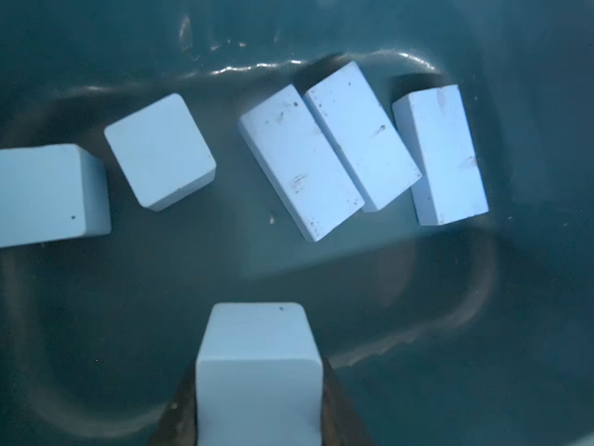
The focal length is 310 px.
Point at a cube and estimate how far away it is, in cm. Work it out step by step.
Pixel: (45, 194)
Edges: (40, 146), (48, 241)
Apparent span = √((48 - 40)² + (241 - 146)²) = 95 px
Real span ≈ 3.0 cm
Depth = focal length × real span / apparent span = 310 × 3.0 / 95 = 9.8 cm
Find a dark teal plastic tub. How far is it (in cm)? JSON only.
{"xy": [495, 329], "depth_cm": 14.3}
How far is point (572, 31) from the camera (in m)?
0.113
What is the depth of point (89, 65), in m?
0.124
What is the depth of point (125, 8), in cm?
10.5
